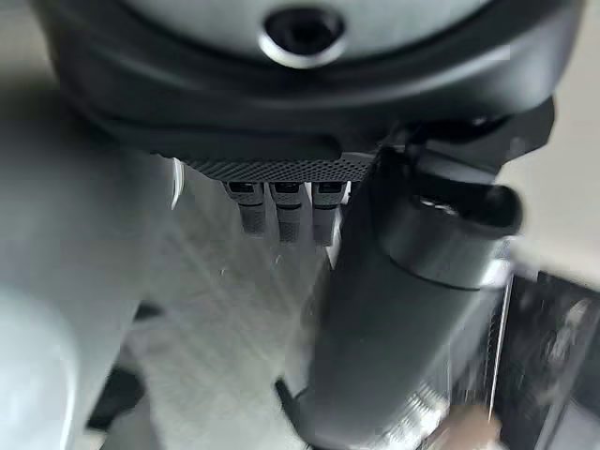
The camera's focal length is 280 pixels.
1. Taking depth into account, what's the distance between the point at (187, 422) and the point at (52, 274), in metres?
0.875
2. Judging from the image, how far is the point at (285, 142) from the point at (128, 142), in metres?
0.034
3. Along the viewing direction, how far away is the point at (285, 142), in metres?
0.063
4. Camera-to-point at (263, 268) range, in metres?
0.754
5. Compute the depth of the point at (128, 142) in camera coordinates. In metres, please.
0.062
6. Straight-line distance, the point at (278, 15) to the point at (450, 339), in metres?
0.073
